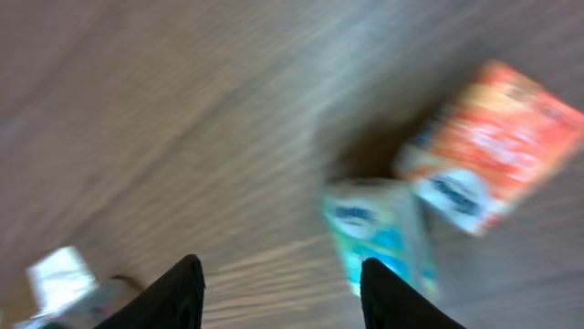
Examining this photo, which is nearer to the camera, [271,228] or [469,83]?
[469,83]

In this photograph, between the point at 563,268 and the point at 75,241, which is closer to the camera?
the point at 563,268

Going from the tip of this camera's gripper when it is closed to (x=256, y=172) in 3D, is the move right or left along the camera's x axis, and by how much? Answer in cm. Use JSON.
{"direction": "left", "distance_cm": 2.3}

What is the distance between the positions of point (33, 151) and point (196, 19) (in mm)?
212

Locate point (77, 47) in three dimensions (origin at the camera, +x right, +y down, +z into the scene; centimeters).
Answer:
(-16.6, -9.0, 22.9)

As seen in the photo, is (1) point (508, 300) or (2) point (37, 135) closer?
(1) point (508, 300)

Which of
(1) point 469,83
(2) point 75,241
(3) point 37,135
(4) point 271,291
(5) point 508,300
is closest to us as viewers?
(1) point 469,83

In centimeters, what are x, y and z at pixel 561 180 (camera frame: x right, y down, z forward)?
(14.8, 0.9, 15.9)

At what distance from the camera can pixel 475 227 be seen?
0.150 meters

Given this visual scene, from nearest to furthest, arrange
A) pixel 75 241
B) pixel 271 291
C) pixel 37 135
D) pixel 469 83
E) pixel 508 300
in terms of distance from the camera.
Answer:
pixel 469 83, pixel 508 300, pixel 271 291, pixel 37 135, pixel 75 241

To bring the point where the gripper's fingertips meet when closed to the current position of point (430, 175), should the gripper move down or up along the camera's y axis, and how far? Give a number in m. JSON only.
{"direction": "up", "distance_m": 0.029}

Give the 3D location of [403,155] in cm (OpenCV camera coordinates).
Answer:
(6.5, -0.4, 16.8)

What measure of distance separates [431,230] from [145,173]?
0.714 feet

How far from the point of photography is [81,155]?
0.845 ft

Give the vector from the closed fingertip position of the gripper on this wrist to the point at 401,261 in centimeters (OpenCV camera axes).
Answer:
(5.8, 1.6, 5.7)

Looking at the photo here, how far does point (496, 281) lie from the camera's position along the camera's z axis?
0.183 m

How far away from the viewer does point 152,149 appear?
0.233 metres

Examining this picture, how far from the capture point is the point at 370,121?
0.180 meters

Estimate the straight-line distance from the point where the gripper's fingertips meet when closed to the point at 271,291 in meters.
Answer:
0.158

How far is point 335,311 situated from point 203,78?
0.197 m

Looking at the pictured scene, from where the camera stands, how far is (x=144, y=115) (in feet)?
0.745

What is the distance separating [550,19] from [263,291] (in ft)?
0.813

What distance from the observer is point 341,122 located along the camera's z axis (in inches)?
7.30

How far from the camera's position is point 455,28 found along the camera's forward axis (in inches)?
6.12

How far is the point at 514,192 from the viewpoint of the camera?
0.140 m

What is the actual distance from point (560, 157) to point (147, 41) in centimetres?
25.1

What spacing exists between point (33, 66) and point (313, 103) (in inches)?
9.56
